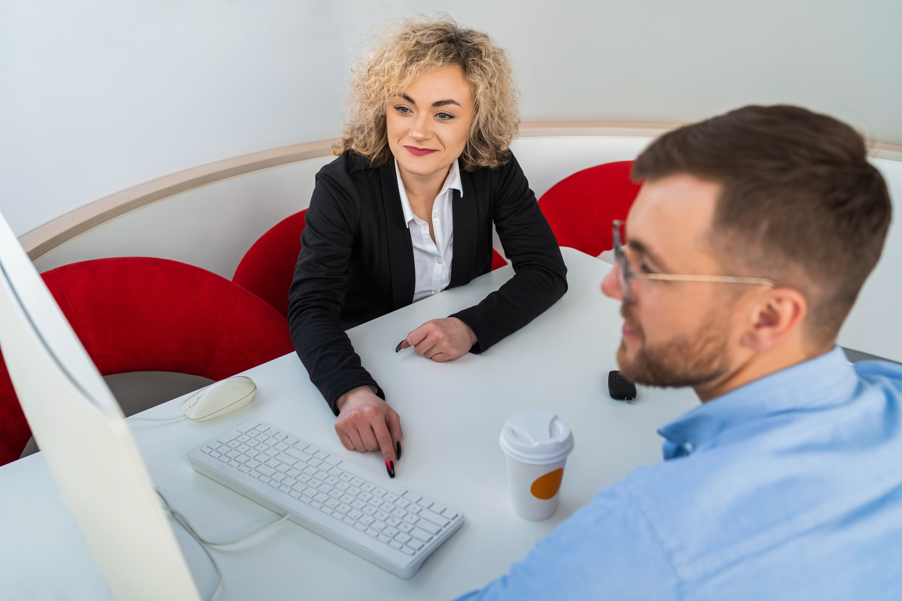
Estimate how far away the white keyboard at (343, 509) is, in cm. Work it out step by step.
Edge pixels: (218, 438), (437, 547)
Physical span ≈ 34.6 cm
Span in the image = √((437 − 218)² + (547 − 438)²) = 245 px
Focal length ≈ 580 px
Depth = focal length × physical span / span in the image = 580 × 34.6 / 245 = 81.9 cm
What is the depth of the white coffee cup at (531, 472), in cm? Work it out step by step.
Edge pixels: (526, 410), (548, 517)
Physical span ≈ 14.1 cm
Span in the image = √((548 − 526)² + (517 − 410)²) = 109 px
Depth = focal length × physical span / span in the image = 580 × 14.1 / 109 = 75.0 cm
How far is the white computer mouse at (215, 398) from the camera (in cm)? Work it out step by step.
Edge pixels: (184, 411), (256, 385)
Physical span ≈ 13.2 cm
Span in the image = √((256 − 184)² + (411 − 385)²) = 77 px
Depth = focal length × physical span / span in the image = 580 × 13.2 / 77 = 99.4 cm
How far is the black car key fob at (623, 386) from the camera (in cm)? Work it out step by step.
Edge pixels: (618, 370), (618, 399)
Physical span ≈ 5.1 cm
Span in the image = 399 − 370 = 29 px
Depth = focal length × physical span / span in the image = 580 × 5.1 / 29 = 102.0 cm
